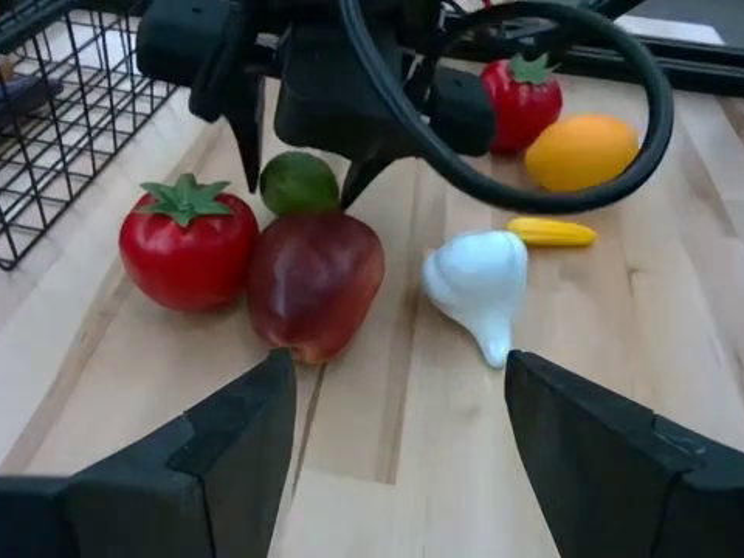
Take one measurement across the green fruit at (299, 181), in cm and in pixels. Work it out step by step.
True size ≈ 4.7 cm
Edges: (259, 186), (335, 178)
Size in the image = √((335 - 259)² + (186 - 178)²) = 76 px
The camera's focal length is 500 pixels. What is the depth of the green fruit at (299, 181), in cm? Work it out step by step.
Depth = focal length · true size / size in the image = 500 · 4.7 / 76 = 30.9 cm
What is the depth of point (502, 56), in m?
0.497
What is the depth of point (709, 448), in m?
0.064
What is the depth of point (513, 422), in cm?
10.2
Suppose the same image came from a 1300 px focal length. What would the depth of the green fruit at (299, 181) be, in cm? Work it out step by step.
Depth = focal length · true size / size in the image = 1300 · 4.7 / 76 = 80.4 cm
